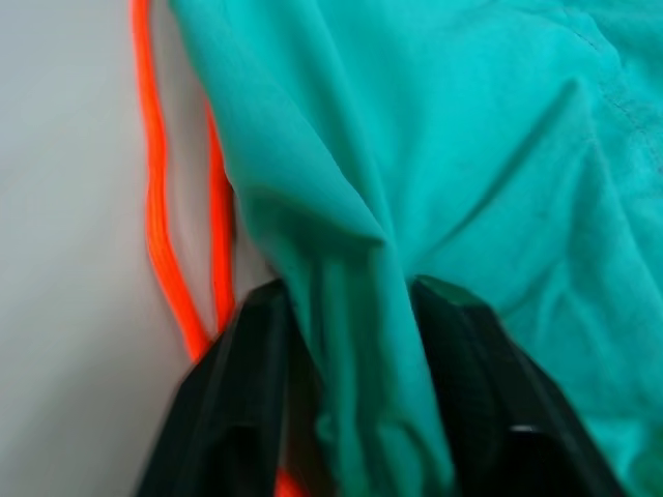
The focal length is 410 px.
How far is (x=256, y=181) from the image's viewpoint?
3.33 inches

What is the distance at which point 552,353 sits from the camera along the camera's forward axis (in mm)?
88

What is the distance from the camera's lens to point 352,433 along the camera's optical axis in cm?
7.3

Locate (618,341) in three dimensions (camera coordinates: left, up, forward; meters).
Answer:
(-0.062, -0.021, 0.086)

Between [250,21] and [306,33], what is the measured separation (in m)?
0.014

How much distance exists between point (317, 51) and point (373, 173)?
3.5 centimetres

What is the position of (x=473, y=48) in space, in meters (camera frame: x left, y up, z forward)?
(-0.039, 0.054, 0.111)

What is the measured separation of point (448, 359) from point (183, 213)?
0.072 meters

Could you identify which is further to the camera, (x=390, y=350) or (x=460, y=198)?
(x=460, y=198)

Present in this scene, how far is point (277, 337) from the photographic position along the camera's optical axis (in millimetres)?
69

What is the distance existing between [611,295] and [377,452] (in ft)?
0.209

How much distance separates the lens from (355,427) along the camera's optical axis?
0.073 meters

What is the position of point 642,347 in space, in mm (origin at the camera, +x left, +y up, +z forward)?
(-66, -22, 85)

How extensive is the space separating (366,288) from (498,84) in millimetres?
72

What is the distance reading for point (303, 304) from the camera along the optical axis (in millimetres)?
85

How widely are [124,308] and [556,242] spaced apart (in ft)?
0.345

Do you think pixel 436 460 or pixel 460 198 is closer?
pixel 436 460

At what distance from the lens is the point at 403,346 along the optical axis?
71 millimetres

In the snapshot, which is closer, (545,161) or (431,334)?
(431,334)

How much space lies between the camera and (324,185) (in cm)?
8.1

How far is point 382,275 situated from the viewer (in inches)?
3.05
